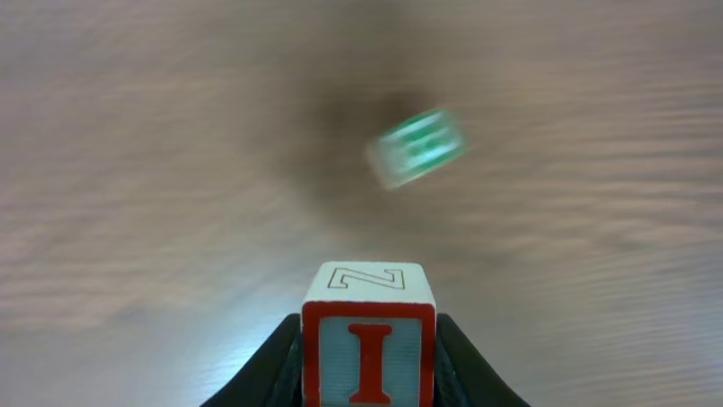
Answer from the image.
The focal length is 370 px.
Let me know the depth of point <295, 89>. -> approx. 9.1 inches
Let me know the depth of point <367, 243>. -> approx. 9.0 inches
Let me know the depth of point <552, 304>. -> approx. 9.2 inches
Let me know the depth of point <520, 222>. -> approx. 9.3 inches
